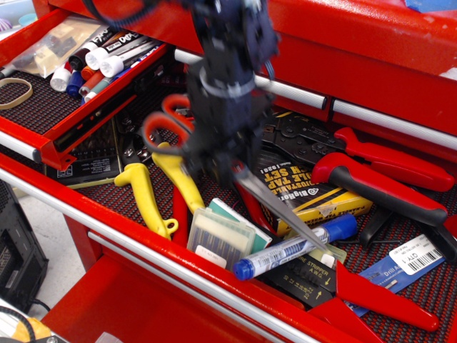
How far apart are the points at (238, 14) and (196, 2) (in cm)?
3.3
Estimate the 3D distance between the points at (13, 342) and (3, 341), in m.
0.006
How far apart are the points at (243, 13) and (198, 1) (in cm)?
4.4
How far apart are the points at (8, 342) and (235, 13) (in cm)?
23.4
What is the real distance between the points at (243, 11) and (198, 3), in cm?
3.5
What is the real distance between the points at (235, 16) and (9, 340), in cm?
23.2
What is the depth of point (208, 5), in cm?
22.3
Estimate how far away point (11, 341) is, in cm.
25.7
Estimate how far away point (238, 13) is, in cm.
25.1
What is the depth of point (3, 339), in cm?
25.8
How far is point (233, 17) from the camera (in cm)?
24.8
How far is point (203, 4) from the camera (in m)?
0.225
